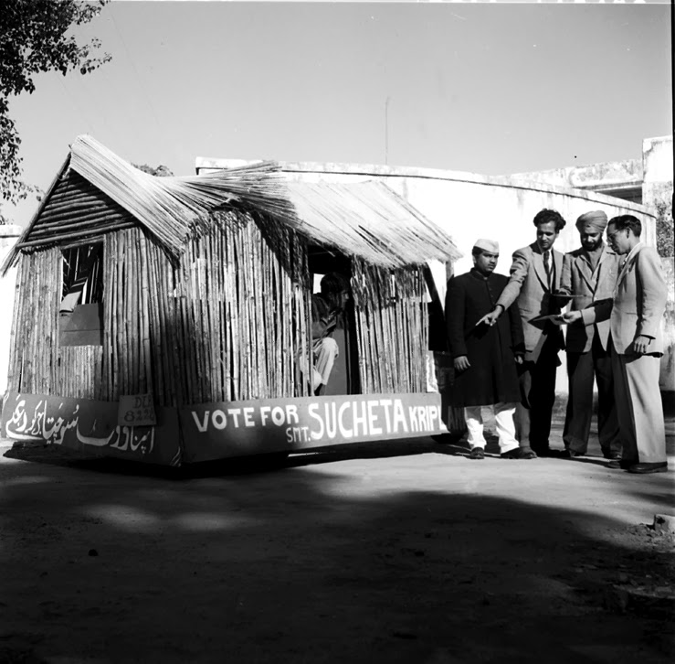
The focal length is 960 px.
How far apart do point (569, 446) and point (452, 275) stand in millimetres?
2174

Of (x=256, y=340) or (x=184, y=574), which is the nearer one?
(x=184, y=574)

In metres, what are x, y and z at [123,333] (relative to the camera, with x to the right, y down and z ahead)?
(-1.57, 0.01, 7.09)

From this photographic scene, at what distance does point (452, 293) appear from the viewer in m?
8.07

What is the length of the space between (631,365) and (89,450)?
13.4 ft

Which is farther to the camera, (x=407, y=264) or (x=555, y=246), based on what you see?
(x=555, y=246)

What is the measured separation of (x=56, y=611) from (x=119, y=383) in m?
3.84

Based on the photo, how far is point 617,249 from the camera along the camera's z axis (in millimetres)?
7277

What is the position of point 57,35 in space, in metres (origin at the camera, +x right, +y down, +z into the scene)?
(-3.63, -3.84, 12.48)

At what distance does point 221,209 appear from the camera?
6969 millimetres

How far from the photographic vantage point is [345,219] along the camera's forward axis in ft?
26.1

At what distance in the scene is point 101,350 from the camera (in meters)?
7.34

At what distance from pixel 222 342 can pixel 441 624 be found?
3.99 meters

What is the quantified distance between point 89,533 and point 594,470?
393 cm

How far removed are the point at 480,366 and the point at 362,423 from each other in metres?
1.12

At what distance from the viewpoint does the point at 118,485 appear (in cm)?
655

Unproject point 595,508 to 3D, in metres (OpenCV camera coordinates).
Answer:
(1.46, 1.00, 5.46)

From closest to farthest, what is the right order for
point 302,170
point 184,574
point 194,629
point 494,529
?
point 194,629, point 184,574, point 494,529, point 302,170

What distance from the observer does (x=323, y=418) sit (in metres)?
7.41

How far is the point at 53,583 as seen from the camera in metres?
3.79

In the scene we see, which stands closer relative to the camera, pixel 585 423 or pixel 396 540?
pixel 396 540

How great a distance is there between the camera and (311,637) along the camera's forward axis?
3066mm

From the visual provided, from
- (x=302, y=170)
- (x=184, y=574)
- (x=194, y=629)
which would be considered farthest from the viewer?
(x=302, y=170)
